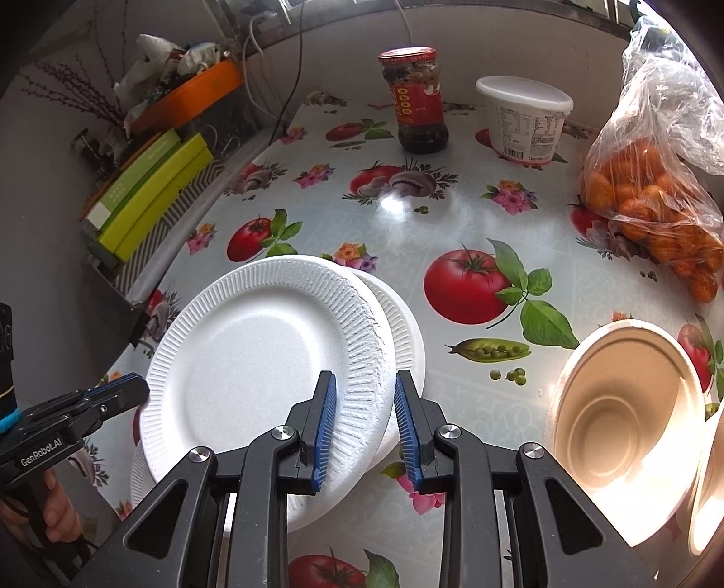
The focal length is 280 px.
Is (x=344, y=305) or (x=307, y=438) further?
(x=344, y=305)

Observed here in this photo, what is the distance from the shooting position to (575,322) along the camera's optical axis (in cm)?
16.3

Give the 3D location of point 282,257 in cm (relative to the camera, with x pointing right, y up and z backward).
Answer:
(-5.2, 3.2, -17.5)

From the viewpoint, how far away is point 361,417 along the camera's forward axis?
0.365 ft

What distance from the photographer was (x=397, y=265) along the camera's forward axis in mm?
230

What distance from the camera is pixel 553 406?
0.344ft

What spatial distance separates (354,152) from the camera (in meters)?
0.350

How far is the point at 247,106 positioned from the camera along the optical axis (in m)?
0.481

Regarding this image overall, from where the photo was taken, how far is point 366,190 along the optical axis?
0.962 feet

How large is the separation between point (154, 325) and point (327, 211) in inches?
10.60

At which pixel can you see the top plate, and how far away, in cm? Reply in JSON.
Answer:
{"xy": [267, 344], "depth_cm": 15.8}

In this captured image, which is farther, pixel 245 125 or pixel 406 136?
pixel 245 125

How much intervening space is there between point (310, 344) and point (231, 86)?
59.7cm

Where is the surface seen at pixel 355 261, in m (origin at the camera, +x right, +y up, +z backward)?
(-0.005, 0.041, -0.245)

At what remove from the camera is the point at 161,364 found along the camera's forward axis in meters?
0.159

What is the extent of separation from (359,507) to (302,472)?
0.117m

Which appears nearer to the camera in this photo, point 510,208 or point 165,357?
point 165,357

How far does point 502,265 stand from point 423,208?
98 millimetres
